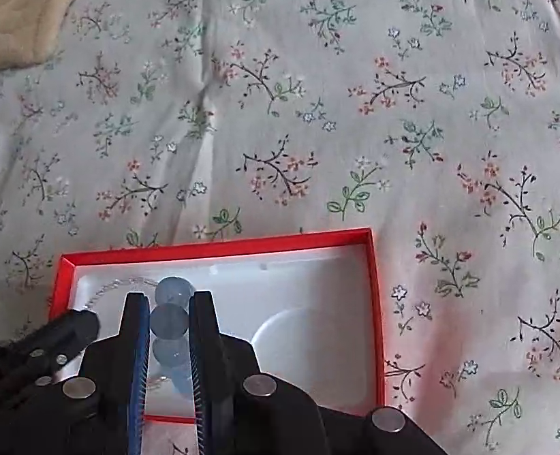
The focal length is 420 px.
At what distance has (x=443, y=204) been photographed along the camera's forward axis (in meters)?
0.258

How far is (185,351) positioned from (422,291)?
0.547 ft

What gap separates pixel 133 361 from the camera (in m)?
0.085

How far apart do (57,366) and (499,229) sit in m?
0.262

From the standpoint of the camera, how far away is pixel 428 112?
28.5 cm

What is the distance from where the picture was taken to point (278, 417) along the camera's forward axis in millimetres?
70

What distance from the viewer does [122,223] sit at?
0.289m

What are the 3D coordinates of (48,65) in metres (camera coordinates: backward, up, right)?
(-0.379, 0.178, -0.243)

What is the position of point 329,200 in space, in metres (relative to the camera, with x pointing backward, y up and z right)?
(-0.269, 0.017, 0.032)

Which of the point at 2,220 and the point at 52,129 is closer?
the point at 2,220

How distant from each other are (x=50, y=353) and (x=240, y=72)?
247mm

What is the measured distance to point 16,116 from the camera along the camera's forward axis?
39.6cm

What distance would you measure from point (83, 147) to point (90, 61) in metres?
0.101

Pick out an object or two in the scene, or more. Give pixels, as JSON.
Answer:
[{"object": "blue beaded bracelet", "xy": [169, 321]}]

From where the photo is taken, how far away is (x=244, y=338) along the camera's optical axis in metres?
0.208

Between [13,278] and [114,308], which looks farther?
[13,278]

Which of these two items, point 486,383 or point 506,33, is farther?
point 506,33

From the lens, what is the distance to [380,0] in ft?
1.012
